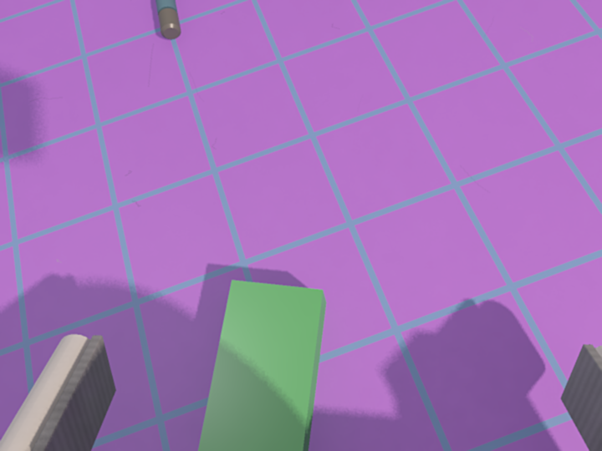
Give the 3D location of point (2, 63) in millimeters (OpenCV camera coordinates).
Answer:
(-119, -65, 196)

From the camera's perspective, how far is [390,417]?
0.426 ft

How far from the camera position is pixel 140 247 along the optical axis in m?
0.157

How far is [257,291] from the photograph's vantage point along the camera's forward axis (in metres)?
0.132

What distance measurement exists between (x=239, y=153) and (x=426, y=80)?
0.227ft

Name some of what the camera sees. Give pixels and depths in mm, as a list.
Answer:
- block (265, 369): 124 mm

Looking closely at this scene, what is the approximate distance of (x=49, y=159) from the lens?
175mm

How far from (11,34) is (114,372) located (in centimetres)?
15.0

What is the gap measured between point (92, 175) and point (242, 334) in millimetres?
84

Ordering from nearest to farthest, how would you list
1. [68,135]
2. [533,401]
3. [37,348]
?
[533,401] < [37,348] < [68,135]

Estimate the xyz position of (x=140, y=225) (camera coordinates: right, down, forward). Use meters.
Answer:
(-0.053, 0.000, 0.161)

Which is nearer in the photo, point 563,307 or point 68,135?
point 563,307

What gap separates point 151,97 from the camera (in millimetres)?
181

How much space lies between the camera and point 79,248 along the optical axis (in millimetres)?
160

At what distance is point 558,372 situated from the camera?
0.129 metres

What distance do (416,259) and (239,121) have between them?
0.254 ft

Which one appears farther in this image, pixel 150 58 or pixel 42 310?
pixel 150 58

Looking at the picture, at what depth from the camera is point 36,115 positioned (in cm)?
18.4
